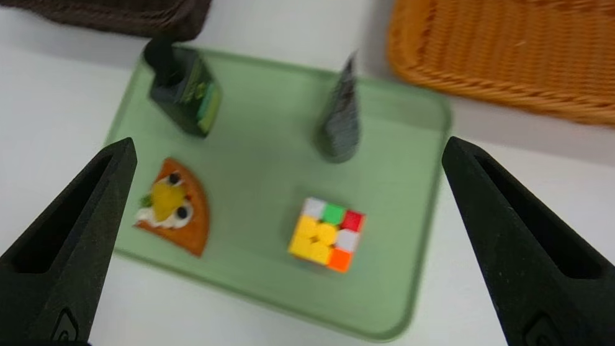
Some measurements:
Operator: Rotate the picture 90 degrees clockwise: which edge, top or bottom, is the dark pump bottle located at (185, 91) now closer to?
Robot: Top
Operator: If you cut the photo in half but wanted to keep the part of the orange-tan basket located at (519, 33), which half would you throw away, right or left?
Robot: Left
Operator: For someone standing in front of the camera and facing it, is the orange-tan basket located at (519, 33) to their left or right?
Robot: Left
